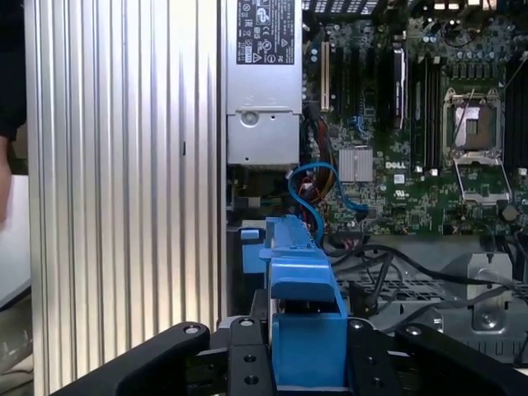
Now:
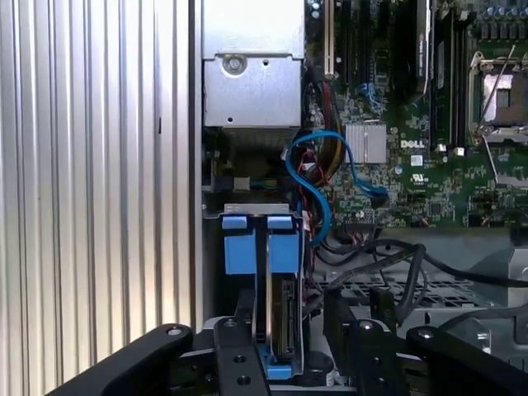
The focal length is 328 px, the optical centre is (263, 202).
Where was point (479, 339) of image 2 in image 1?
[435, 323]
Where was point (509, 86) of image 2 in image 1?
[476, 116]
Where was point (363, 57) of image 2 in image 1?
[354, 93]
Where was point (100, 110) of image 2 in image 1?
[135, 137]
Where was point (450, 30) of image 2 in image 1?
[425, 73]
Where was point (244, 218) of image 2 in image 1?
[257, 231]
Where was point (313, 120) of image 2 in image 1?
[311, 146]
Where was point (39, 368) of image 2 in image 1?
[85, 348]
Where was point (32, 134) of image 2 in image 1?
[80, 156]
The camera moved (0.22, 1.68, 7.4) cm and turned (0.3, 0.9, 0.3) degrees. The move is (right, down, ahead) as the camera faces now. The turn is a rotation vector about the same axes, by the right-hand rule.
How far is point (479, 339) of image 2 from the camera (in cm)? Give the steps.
Same point in image 1: (435, 323)
Lens distortion: small
With the camera's turn undone = (435, 323) rotated by (-0.3, -0.9, -0.3) degrees = (429, 323)
Shift in x = 429 - 479 = -50 px
Pixels from centre = 429 - 263 = 166 px
Depth = (focal length · move right - pixels from centre · move ahead) / shift = (328 · 0.22 - 166 · 7.4) / (-50) = (72.16 - 1228.4) / (-50) = -1156.24 / (-50) = 23.1 cm
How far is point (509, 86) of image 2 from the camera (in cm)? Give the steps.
Same point in image 1: (476, 116)
Lens distortion: small
With the camera's turn undone = (476, 116) rotated by (-0.3, -0.9, -0.3) degrees = (468, 118)
Shift in x = 468 - 509 = -41 px
Pixels from centre = 468 - 263 = 205 px
Depth = (focal length · move right - pixels from centre · move ahead) / shift = (328 · 0.22 - 205 · 7.4) / (-41) = (72.16 - 1517) / (-41) = -1444.84 / (-41) = 35.2 cm
